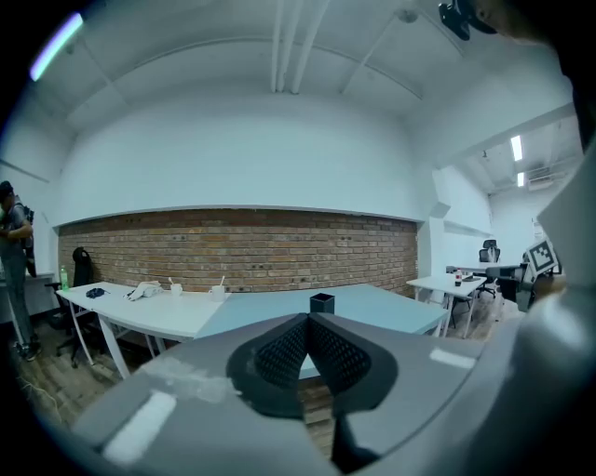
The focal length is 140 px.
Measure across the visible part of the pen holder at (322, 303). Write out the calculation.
Physical size: about 11.1 cm
Edges: (309, 302), (334, 303)
Apparent size = sqrt((334 - 309)^2 + (303 - 302)^2) = 25 px
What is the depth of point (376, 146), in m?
1.195
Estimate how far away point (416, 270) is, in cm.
138.5
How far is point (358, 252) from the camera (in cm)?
121.6
